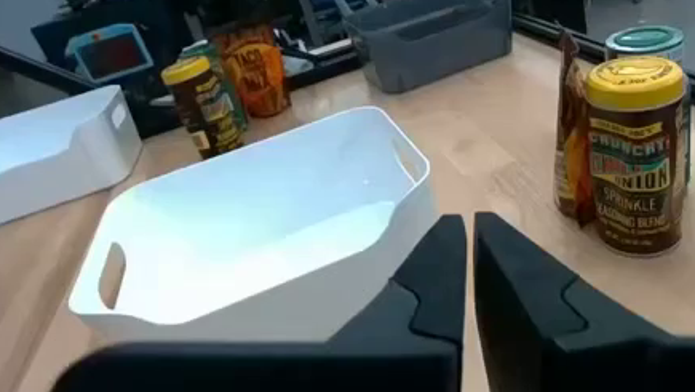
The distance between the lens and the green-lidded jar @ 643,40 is 12 in.
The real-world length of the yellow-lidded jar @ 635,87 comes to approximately 4 in.
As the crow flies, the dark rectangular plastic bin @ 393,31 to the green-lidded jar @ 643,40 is 14 in.
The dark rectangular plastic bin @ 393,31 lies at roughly 24 in from the camera.
